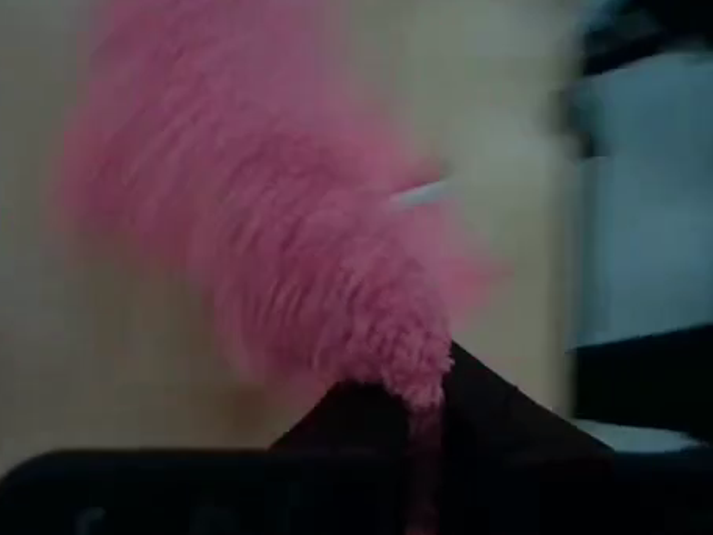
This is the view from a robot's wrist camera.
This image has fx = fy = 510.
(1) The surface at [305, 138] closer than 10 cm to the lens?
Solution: No
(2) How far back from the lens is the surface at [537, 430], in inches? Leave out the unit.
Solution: 2.5
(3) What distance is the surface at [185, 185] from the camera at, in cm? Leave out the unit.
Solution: 15.0
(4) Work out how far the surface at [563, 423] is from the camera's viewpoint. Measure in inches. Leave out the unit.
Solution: 2.6
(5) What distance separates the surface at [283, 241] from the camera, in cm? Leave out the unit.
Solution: 15.9
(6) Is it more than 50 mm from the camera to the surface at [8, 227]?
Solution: Yes
